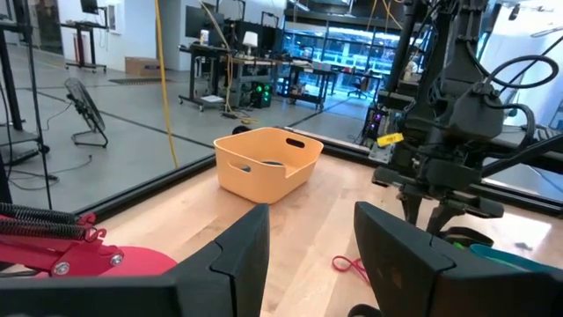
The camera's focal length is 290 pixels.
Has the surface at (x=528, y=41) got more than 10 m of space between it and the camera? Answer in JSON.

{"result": false}

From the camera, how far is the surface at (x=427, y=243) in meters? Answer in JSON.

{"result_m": 0.07}

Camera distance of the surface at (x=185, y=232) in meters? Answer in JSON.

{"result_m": 0.37}

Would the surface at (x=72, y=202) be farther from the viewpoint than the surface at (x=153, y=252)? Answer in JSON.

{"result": true}

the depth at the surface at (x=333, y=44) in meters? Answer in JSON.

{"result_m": 4.72}

